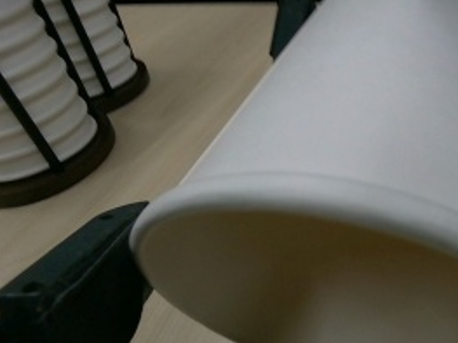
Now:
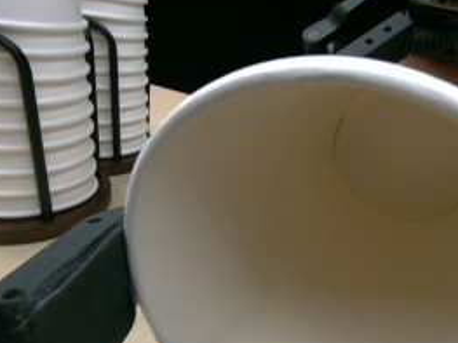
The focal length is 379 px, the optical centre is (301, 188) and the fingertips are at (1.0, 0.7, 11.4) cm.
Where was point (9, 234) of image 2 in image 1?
[30, 192]
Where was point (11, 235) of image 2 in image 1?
[32, 193]
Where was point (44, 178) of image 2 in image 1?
[36, 131]
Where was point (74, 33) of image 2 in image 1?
out of view
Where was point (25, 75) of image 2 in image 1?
out of view
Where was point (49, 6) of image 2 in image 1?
out of view
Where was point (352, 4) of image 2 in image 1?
out of view
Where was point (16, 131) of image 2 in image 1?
out of view
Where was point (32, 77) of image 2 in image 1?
out of view
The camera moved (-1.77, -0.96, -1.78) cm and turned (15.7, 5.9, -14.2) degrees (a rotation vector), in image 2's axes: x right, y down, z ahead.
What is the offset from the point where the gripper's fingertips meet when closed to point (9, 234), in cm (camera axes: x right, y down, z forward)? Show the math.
Match in image 1: (30, 192)
Lens distortion: small
With the camera's turn undone = (30, 192) rotated by (-15.7, -5.9, 14.2) degrees = (-44, 222)
Disparity in x = -44 − 9 = -53 px
Pixels from centre = -44 − 301 = -345 px
Depth = (focal length × move right − pixels from centre × move ahead) ÷ disparity = (379 × (-1.77) − (-345) × (-1.78)) ÷ (-53) = (-670.83 − 614.1) ÷ (-53) = -1284.93 ÷ (-53) = 24.2 cm
Right of the camera ≈ -18.8 cm
Down from the camera ≈ 3.0 cm
Offset = (right, down, depth) − fingertips = (-18.8, 3.0, 24.2) − (1.0, 0.7, 11.4) = (-19.8, 2.3, 12.8) cm
Between the fingers? no
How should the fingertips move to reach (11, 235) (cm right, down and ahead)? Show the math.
Match in image 1: (32, 193)
Lens distortion: small
With the camera's turn undone = (32, 193) rotated by (-15.7, -5.9, 14.2) degrees = (-42, 224)
Disparity in x = -42 − 11 = -53 px
Pixels from centre = -42 − 301 = -343 px
Depth = (focal length × move right − pixels from centre × move ahead) ÷ disparity = (379 × (-1.77) − (-343) × (-1.78)) ÷ (-53) = (-670.83 − 610.54) ÷ (-53) = -1281.37 ÷ (-53) = 24.2 cm
Right of the camera ≈ -18.7 cm
Down from the camera ≈ 3.1 cm
Offset = (right, down, depth) − fingertips = (-18.7, 3.1, 24.2) − (1.0, 0.7, 11.4) = (-19.7, 2.4, 12.8) cm
Between the fingers? no
